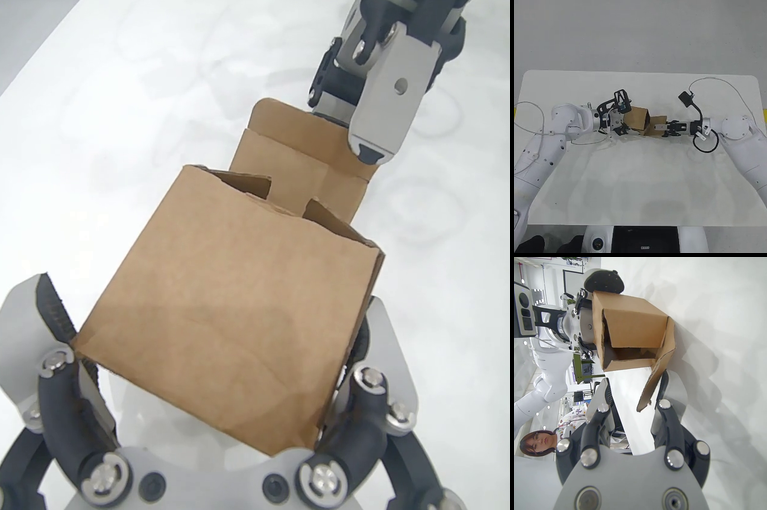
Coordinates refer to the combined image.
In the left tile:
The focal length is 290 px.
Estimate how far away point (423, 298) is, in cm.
18.2
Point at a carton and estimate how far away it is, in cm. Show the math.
Pixel: (234, 316)
Edges: (130, 249), (343, 360)
Size in the image = √((343 - 130)² + (360 - 249)²) = 240 px
Actual size ≈ 8.0 cm
Distance from the camera = focal length · actual size / size in the image = 290 · 8.0 / 240 = 9.7 cm
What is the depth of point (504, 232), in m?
0.200
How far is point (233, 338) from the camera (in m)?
0.091
